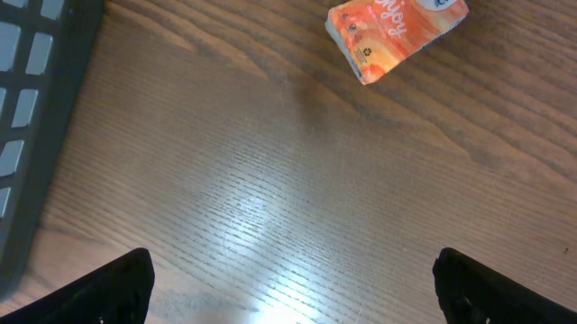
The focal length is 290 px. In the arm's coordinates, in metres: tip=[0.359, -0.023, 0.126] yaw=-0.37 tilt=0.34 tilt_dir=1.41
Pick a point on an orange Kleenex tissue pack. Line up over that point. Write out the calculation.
Orange Kleenex tissue pack: at (381, 30)
Spot straight below the gripper: (302, 184)
Gap right in the image ≈ 0.048 m
Gap up in the image ≈ 0.103 m
Image right, in the arm's axes = (cos(yaw), sin(yaw)) = (cos(-0.37), sin(-0.37)) = (0.932, -0.362)
Image up, in the arm's axes = (-sin(yaw), cos(yaw)) = (0.362, 0.932)
Move = gap right × image right + gap up × image up = 0.048 × (0.932, -0.362) + 0.103 × (0.362, 0.932) = (0.082, 0.079) m
Goal = tip + move = (0.359, -0.023) + (0.082, 0.079) = (0.441, 0.056) m
Length of the move = √(0.082² + 0.079²) = 0.114 m
Already lined up (within 0.02 m)? 0.114 ≥ 0.02, so no
